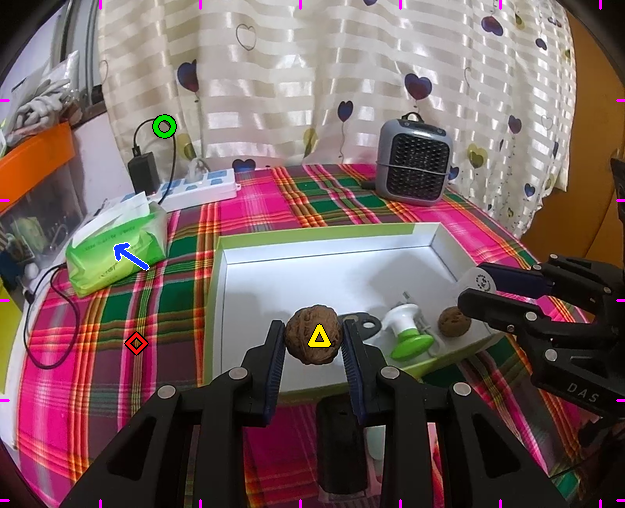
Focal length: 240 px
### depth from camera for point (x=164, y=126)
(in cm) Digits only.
31

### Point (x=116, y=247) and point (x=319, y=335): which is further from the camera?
point (x=116, y=247)

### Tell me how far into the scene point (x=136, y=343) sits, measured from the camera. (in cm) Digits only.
16

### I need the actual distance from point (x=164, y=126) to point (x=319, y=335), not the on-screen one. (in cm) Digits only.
43

